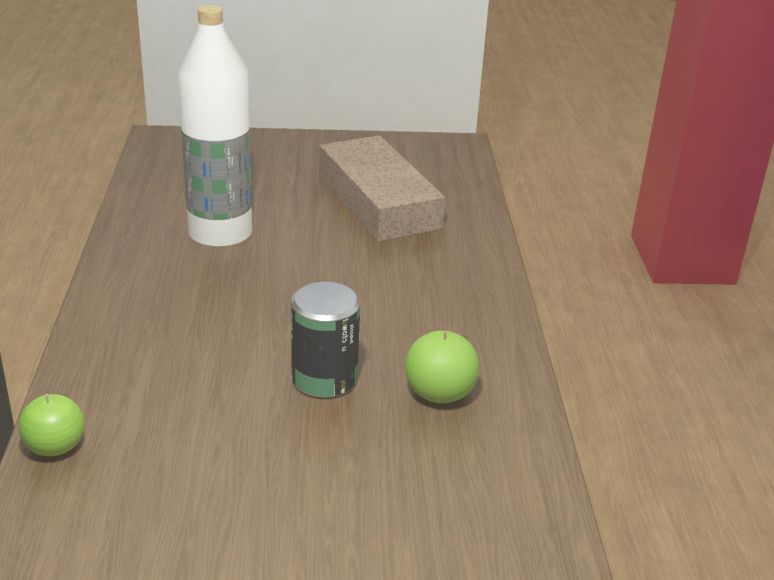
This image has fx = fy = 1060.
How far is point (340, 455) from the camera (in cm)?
109.3
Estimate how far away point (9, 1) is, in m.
4.251
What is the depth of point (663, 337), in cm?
246.8
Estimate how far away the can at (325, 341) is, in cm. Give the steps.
Real size ≈ 12.6 cm
Opposite edges: (325, 282), (325, 397)
Size in pixels = 397 - 282 = 115 px
Distance = focal length × real size / size in pixels = 1060 × 12.6 / 115 = 116.1 cm
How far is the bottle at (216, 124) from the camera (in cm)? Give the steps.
Real size ≈ 8.5 cm
Opposite edges: (181, 127), (248, 123)
Size in pixels = √((248 - 181)² + (127 - 123)²) = 67 px
Distance = focal length × real size / size in pixels = 1060 × 8.5 / 67 = 134.5 cm
